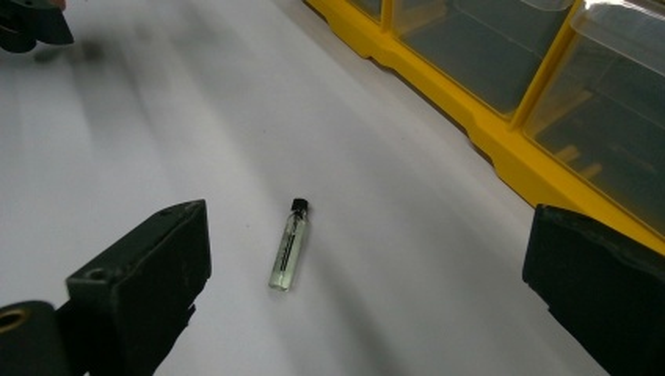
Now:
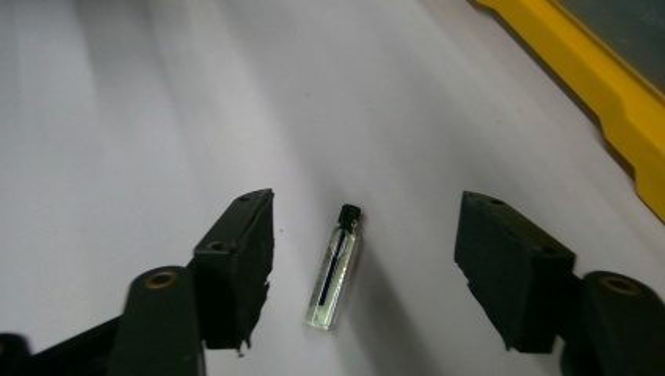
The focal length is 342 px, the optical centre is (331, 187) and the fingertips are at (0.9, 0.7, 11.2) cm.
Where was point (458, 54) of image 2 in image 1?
[372, 98]
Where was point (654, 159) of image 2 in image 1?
[500, 149]
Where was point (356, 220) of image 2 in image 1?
[305, 209]
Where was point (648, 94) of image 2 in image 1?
[486, 109]
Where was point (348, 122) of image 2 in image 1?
[295, 146]
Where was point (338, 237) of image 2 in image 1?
[293, 220]
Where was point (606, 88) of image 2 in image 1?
[463, 108]
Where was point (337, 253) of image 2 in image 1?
[294, 230]
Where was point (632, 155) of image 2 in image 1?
[487, 149]
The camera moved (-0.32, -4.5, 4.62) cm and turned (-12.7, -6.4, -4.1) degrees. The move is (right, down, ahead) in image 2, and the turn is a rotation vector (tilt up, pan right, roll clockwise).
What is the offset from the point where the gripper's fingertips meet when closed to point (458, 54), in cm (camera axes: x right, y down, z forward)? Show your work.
Same point in image 1: (372, 98)
Lens distortion: small
With the camera's turn undone = (372, 98) rotated by (12.7, 6.4, 4.1) degrees = (427, 13)
Shift in y = 13 − 54 = -41 px
Pixels from centre = 13 − 187 = -174 px
Depth = (focal length × move down − pixels from centre × move ahead) / shift = (342 × (-4.5) − (-174) × 4.62) / (-41) = (-1539 − (-803.88)) / (-41) = -735.12 / (-41) = 17.9 cm
Right of the camera = (x − centre x) × depth / focal length = (458 − 331) × 17.9 / 342 = 6.6 cm
Down from the camera = (y − centre y) × depth / focal length = (54 − 187) × 17.9 / 342 = -7.0 cm
From the fingertips = (right, down, depth) − fingertips = (6.6, -7.0, 17.9) − (0.9, 0.7, 11.2) = (5.7, -7.7, 6.7) cm
Would closing now pinch that exact spot? no
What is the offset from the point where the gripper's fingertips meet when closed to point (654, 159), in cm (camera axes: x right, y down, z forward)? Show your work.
Same point in image 1: (500, 149)
Lens distortion: small
With the camera's turn undone = (500, 149) rotated by (12.7, 6.4, 4.1) degrees = (566, 79)
Shift in x = 566 − 654 = -88 px
Pixels from centre = 566 − 331 = 235 px
Depth = (focal length × move right − pixels from centre × move ahead) / shift = (342 × (-0.32) − 235 × 4.62) / (-88) = (-109.44 − 1085.7) / (-88) = -1195.14 / (-88) = 13.6 cm
Right of the camera ≈ 13.0 cm
Down from the camera ≈ -1.2 cm
From the fingertips = (right, down, depth) − fingertips = (13.0, -1.2, 13.6) − (0.9, 0.7, 11.2) = (12.1, -1.9, 2.4) cm
Would closing now pinch that exact spot? no
